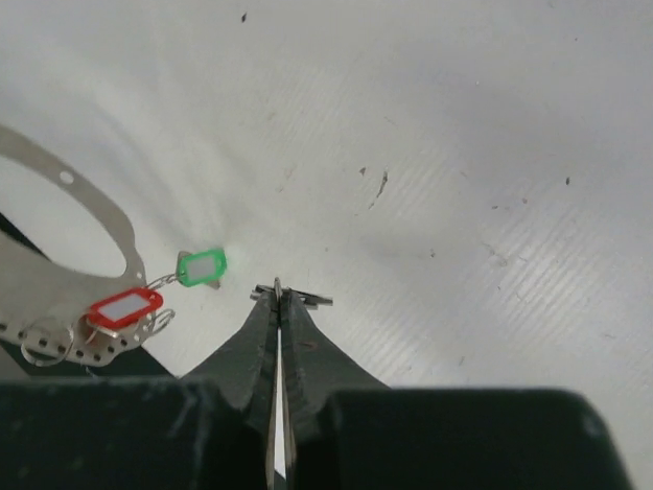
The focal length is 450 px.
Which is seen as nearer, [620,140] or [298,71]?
[620,140]

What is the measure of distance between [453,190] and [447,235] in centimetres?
2.9

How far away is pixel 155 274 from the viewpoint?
37.1cm

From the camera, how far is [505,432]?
0.032 metres

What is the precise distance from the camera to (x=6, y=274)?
20.9cm

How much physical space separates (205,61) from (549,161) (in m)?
0.246

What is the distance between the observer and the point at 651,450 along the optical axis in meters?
0.280

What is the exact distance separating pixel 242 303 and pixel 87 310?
0.438ft

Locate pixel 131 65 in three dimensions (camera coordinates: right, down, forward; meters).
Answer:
(-0.159, -0.147, 0.353)

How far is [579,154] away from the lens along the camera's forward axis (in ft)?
0.895

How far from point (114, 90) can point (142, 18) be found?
0.062 m

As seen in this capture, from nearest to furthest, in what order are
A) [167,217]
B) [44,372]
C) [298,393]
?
[298,393] < [167,217] < [44,372]

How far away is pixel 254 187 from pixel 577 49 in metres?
0.217

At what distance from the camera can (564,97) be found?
272 millimetres

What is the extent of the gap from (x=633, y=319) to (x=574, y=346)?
1.36 inches

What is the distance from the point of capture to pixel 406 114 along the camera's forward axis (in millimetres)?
297

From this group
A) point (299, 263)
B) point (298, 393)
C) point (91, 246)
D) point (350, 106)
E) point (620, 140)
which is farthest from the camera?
point (91, 246)

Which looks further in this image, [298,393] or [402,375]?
[402,375]

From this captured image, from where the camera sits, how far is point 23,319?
0.206m

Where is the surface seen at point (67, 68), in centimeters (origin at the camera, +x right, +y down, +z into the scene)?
(-22.6, -15.4, 37.2)

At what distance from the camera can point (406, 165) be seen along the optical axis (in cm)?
30.1

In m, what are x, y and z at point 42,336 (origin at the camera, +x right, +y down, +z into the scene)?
(-0.140, 0.045, 0.209)

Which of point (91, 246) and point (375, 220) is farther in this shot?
point (91, 246)
